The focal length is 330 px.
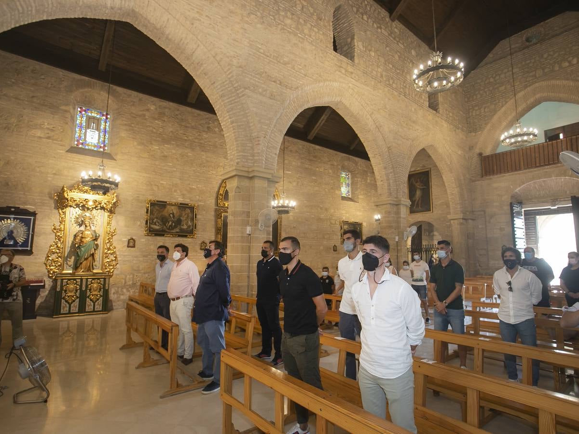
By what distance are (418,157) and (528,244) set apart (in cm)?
713

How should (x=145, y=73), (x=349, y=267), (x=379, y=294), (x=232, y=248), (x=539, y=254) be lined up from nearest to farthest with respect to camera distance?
(x=379, y=294), (x=349, y=267), (x=232, y=248), (x=145, y=73), (x=539, y=254)

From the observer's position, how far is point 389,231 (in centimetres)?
1078

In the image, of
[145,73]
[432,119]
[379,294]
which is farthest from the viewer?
[432,119]

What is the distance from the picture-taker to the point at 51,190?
8.76 meters

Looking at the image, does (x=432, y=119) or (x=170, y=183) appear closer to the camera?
(x=170, y=183)

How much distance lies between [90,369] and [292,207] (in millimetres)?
7822

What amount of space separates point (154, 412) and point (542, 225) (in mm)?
21867

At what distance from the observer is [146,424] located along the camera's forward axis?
3086 mm

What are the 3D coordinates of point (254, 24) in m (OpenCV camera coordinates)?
(-0.79, -4.45, 7.71)

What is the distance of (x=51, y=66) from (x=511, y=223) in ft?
53.5

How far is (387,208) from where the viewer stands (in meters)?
10.8

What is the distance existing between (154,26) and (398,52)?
346 inches

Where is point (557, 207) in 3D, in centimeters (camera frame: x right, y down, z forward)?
(1204, -44, 1448)

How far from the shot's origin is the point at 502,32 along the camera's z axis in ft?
45.4

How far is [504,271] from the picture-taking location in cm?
374

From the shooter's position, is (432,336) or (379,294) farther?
(432,336)

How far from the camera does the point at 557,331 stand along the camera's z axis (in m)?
4.02

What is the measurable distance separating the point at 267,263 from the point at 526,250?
3949 millimetres

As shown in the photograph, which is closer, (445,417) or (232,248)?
(445,417)

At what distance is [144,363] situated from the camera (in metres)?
4.62

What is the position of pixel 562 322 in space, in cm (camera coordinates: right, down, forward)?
(205, 79, 241)

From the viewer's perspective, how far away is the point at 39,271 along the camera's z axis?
847 centimetres
